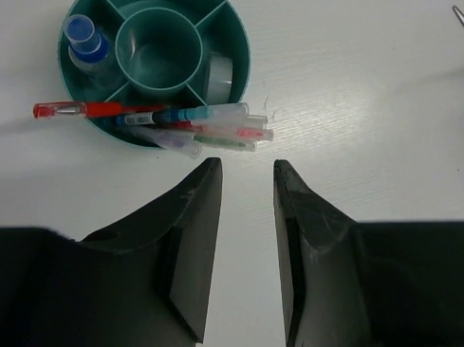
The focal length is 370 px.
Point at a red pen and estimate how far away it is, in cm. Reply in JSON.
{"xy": [61, 108], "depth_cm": 24.3}
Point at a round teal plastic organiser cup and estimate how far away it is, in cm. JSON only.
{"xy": [164, 21], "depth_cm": 29.4}
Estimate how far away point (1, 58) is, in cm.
34.9
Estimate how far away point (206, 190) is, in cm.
11.0
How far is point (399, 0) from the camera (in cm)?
46.6
